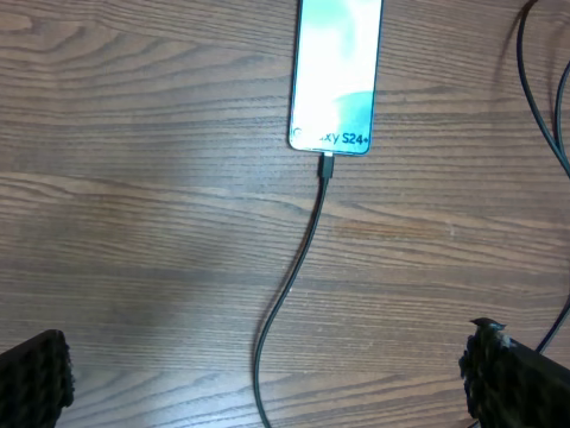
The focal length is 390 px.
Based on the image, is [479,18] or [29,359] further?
[479,18]

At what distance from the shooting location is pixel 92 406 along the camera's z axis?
0.32 m

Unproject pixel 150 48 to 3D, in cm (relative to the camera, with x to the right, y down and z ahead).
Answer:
(-11.1, -13.7, 31.0)

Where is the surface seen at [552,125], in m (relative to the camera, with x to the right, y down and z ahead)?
(0.272, -0.090, 0.411)

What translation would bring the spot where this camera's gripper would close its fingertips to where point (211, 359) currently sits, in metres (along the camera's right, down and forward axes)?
(-0.057, 0.096, 0.245)

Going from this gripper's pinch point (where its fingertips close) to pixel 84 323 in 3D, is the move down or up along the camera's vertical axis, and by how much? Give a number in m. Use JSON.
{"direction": "down", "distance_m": 0.058}

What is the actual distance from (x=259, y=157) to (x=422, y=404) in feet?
0.97

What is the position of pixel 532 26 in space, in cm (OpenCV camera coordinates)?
(24.4, -18.5, 39.8)

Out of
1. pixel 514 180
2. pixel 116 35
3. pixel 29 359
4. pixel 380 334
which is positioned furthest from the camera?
pixel 514 180

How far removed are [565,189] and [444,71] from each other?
0.600 ft

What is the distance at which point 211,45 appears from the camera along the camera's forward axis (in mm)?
323

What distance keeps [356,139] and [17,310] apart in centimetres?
32.1

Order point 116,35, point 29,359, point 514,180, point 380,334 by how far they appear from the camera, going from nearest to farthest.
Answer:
1. point 29,359
2. point 116,35
3. point 380,334
4. point 514,180

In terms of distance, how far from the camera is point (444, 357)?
1.306ft

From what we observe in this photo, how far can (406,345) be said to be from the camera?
15.22 inches

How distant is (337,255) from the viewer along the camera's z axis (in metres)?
0.36

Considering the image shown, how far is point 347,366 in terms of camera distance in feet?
1.22

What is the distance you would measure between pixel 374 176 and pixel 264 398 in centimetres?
23.0

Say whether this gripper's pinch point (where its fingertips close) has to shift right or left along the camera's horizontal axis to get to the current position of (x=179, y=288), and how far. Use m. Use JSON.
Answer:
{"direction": "left", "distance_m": 0.083}

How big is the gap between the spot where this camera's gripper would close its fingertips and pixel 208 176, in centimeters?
25.0

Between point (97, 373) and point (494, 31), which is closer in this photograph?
point (97, 373)

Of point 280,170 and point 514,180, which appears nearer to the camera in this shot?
point 280,170

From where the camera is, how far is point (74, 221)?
11.95 inches

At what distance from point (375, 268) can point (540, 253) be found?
185mm

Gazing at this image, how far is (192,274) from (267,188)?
0.326ft

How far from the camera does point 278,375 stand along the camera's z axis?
356 mm

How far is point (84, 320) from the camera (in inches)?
12.23
